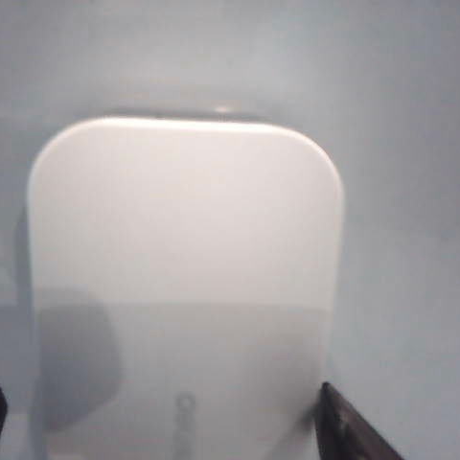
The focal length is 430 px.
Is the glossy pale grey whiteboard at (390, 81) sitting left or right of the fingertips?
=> For the glossy pale grey whiteboard at (390, 81), it's right.
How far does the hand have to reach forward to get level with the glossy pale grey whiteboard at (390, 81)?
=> Something like 1.9 in.
